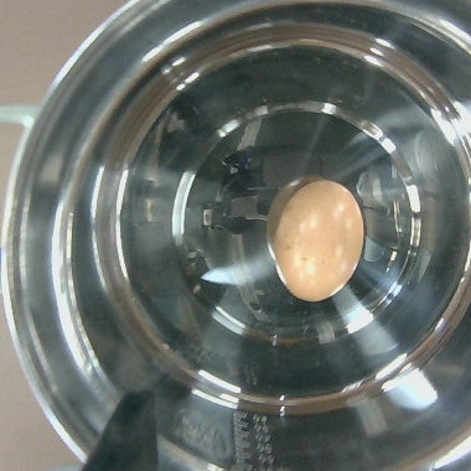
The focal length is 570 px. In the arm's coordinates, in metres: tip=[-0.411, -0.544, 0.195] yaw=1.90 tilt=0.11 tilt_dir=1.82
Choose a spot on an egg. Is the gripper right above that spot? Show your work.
Egg: pixel (316, 224)
Where the gripper would land: (277, 276)
Gap right in the picture ≈ 0.017 m
Gap up in the picture ≈ 0.029 m
Picture right, in the arm's axes = (cos(yaw), sin(yaw)) = (cos(1.90), sin(1.90)) = (-0.323, 0.946)
Picture up, in the arm's axes = (-sin(yaw), cos(yaw)) = (-0.946, -0.323)
Move = gap right × picture right + gap up × picture up = 0.017 × (-0.323, 0.946) + 0.029 × (-0.946, -0.323) = (-0.033, 0.007) m
Target = tip + move = (-0.411, -0.544) + (-0.033, 0.007) = (-0.444, -0.537) m
Length of the move = √((-0.033)² + 0.007²) = 0.034 m
Lined up (within 0.02 m)? 0.034 ≥ 0.02, so no
